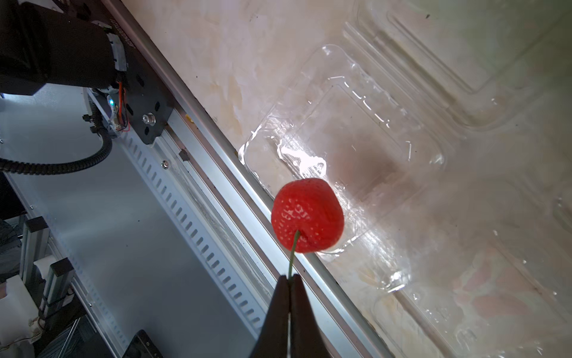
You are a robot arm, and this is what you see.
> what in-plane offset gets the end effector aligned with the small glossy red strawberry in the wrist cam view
0.3 cm to the right; 2.2 cm up.
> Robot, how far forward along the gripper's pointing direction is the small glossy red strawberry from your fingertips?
2.4 cm.
